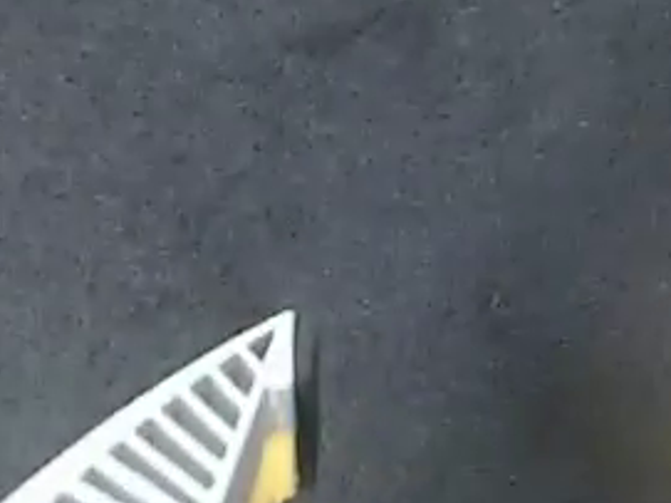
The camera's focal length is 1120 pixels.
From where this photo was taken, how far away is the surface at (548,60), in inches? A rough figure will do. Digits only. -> 7
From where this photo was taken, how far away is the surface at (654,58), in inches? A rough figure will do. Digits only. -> 7
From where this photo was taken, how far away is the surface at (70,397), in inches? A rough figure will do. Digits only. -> 7
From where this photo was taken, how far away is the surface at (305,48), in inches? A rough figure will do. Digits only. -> 7
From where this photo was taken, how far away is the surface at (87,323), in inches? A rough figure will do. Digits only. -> 7
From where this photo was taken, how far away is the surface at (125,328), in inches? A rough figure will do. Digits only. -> 7
